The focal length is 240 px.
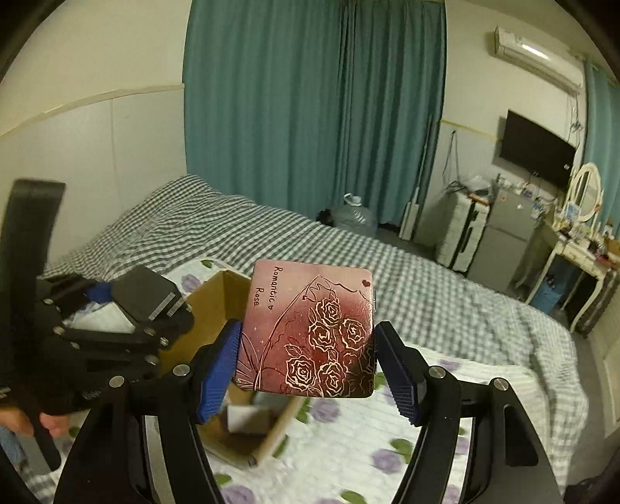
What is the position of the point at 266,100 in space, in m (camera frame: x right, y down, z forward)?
(-0.259, -0.965, 1.194)

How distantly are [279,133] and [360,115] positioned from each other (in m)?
0.99

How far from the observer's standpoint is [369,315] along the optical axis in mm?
118

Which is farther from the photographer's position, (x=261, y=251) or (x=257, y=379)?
(x=261, y=251)

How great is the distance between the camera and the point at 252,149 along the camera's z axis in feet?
4.26

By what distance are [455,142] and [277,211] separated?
69.53 inches

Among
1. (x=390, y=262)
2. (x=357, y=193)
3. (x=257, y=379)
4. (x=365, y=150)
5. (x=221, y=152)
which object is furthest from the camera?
(x=357, y=193)

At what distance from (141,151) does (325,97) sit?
1.57 metres

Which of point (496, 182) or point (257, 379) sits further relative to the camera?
point (496, 182)

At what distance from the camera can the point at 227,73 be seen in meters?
0.90

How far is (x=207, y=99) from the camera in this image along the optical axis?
0.90 meters

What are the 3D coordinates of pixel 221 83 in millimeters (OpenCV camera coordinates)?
(-447, -898, 910)

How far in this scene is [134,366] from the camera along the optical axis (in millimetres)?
89

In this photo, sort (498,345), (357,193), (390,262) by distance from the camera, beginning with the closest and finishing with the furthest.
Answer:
(498,345) < (390,262) < (357,193)

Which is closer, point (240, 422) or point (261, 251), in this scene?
point (240, 422)

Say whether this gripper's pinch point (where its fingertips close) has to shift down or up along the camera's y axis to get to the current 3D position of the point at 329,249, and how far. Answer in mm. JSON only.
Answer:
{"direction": "up", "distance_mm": 62}

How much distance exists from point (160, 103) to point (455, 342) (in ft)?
3.94

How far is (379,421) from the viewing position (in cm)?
28.1

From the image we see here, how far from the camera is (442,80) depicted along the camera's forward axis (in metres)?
1.34

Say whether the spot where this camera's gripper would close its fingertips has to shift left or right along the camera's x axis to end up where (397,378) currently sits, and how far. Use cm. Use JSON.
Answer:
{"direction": "right", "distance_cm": 3.3}

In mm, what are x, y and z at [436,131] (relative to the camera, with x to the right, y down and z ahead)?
(1076, -1099, 1615)

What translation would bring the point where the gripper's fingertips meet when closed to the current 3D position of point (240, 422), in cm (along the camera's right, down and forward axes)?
(-8.6, 16.3, 10.8)

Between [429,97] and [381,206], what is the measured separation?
3.872 feet

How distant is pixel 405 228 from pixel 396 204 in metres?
0.26

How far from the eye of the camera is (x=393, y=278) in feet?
1.62

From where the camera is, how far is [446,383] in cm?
6.5

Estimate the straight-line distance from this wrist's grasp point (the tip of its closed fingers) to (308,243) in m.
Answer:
0.46
